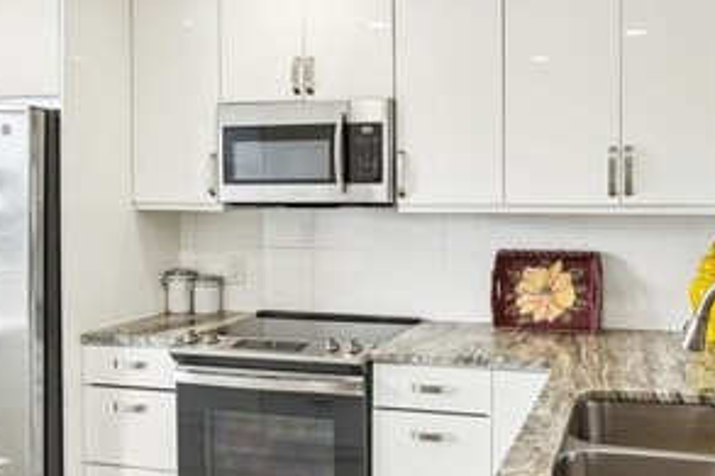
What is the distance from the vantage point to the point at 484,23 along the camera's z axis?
262cm

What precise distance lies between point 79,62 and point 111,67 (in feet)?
0.55

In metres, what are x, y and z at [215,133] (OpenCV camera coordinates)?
(-0.55, -0.43, 3.06)

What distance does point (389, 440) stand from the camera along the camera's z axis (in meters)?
2.57

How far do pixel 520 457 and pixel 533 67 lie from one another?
5.08 feet

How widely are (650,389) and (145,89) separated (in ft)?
7.59

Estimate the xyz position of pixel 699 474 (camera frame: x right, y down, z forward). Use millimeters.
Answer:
(727, 502, 1520)

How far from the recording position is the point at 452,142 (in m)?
2.70

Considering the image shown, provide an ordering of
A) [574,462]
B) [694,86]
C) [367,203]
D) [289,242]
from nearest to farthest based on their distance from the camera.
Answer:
1. [574,462]
2. [694,86]
3. [367,203]
4. [289,242]

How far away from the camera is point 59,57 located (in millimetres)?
2907

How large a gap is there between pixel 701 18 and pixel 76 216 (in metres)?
2.36

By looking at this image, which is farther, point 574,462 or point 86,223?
point 86,223

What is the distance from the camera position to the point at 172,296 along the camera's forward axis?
3.40 m

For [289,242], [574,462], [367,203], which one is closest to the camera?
[574,462]

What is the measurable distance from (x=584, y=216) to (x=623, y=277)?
29 centimetres

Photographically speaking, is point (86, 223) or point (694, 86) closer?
point (694, 86)

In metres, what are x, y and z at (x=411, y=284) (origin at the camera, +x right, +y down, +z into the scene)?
(0.24, 0.19, 3.13)

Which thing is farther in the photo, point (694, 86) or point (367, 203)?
point (367, 203)

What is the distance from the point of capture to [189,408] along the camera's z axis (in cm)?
284

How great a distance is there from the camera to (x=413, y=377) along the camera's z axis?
2529mm

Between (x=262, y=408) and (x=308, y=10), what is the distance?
1.49 metres

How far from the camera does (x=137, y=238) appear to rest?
129 inches

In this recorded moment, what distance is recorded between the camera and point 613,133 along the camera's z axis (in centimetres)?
248
